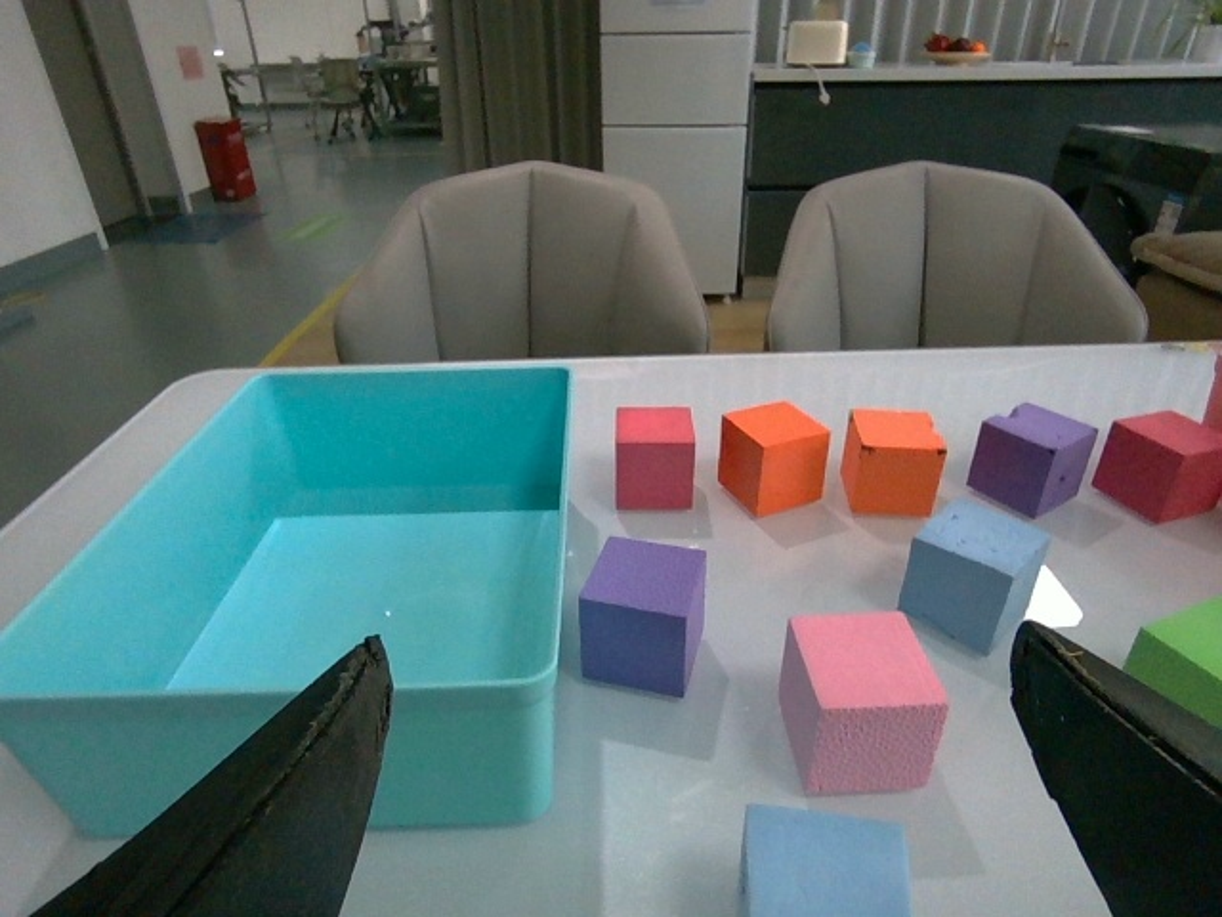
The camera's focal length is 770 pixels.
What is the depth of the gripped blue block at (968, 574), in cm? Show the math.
Real span ≈ 7.8 cm
Edge pixels: (945, 631), (996, 511)
Span in pixels = √((996 − 945)² + (631 − 511)²) = 130 px
Depth = focal length × real span ÷ span in pixels = 770 × 7.8 ÷ 130 = 46.2 cm
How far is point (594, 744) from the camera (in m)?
0.391
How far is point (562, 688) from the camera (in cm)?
42.4
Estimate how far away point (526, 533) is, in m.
0.555
